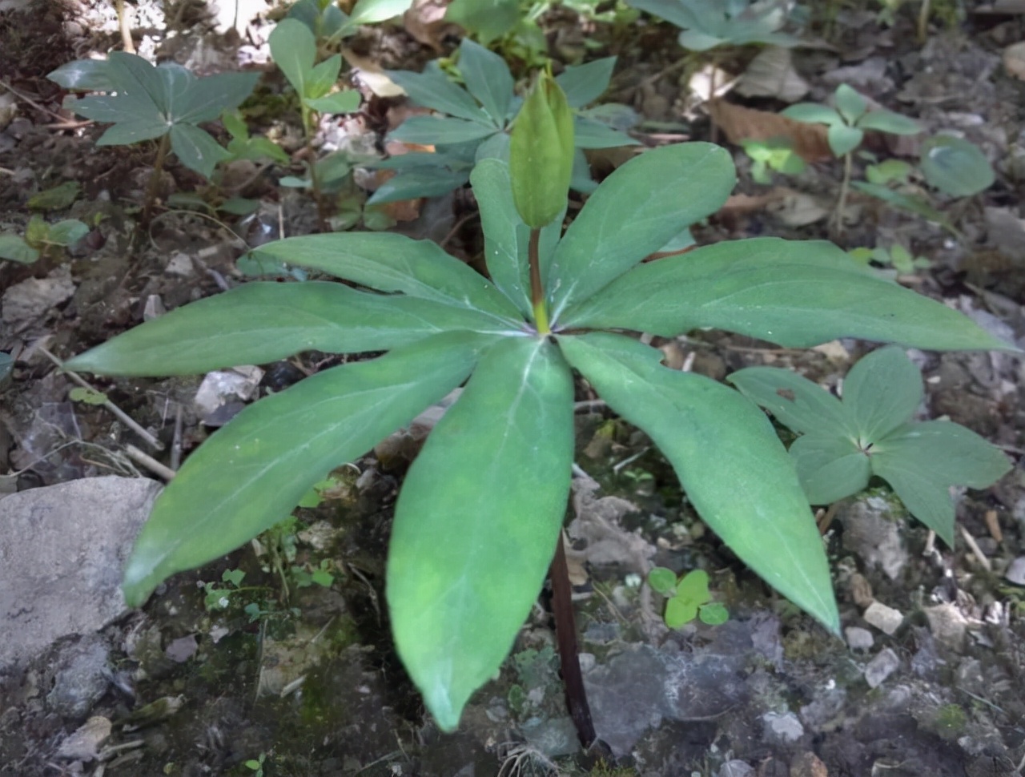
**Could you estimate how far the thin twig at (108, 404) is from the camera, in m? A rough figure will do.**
0.44 metres

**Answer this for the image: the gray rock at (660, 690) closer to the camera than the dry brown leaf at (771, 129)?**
Yes

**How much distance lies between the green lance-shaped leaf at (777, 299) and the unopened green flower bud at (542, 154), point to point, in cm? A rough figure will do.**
7 centimetres

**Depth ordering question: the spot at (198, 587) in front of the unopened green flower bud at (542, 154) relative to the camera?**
No

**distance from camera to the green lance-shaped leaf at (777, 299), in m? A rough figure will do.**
0.31 metres

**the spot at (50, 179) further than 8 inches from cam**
Yes

